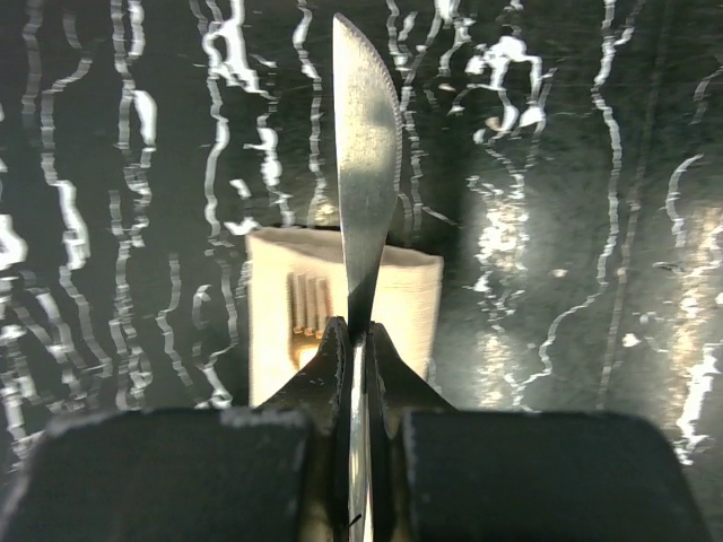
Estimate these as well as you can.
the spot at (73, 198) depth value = 253mm
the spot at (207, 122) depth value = 227mm
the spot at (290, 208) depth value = 230mm
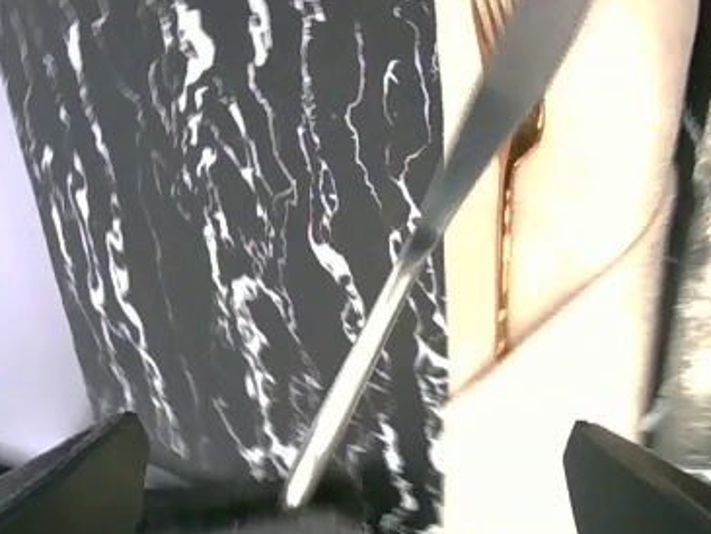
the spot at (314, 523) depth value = 211mm
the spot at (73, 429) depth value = 701mm
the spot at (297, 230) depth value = 413mm
